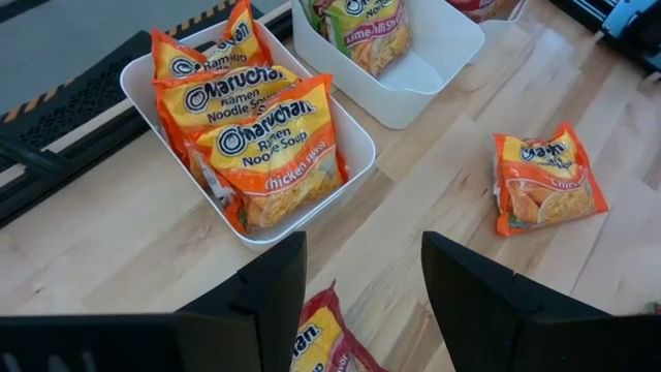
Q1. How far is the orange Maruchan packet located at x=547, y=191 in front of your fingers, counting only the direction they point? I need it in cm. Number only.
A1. 24.2

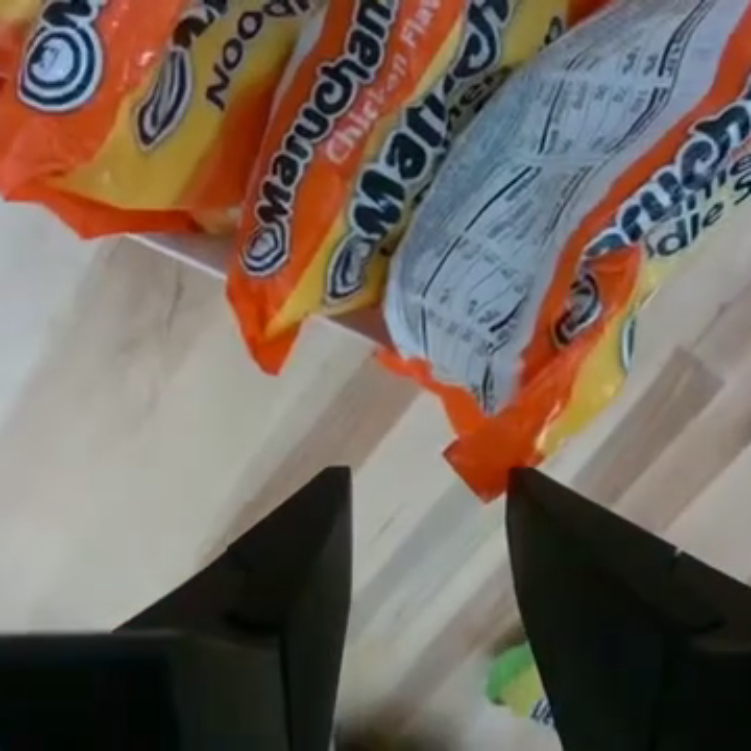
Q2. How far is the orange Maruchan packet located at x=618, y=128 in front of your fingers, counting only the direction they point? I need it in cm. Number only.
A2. 2.0

